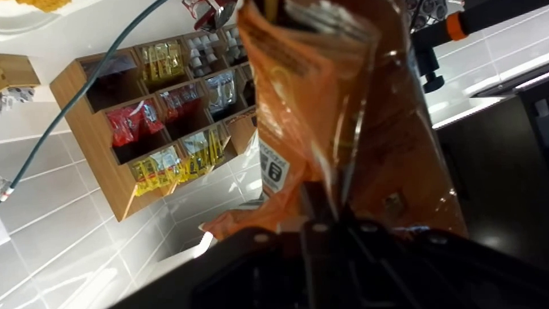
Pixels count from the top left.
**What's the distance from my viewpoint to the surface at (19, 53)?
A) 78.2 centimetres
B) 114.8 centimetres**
A

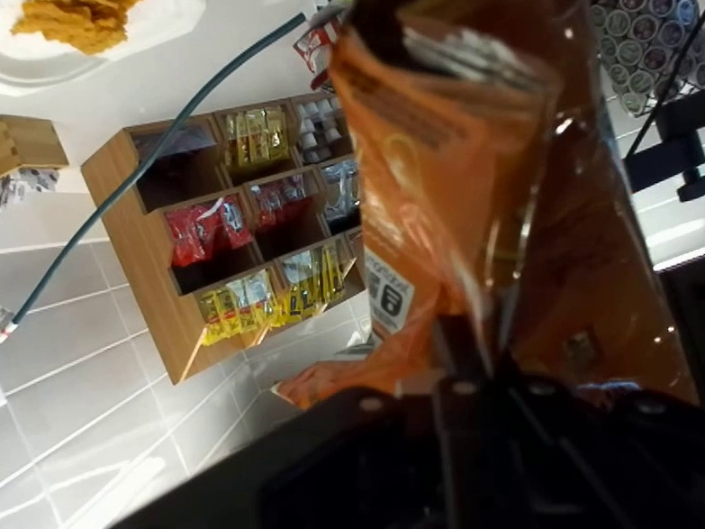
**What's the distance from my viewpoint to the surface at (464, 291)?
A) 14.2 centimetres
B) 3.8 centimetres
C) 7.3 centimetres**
A

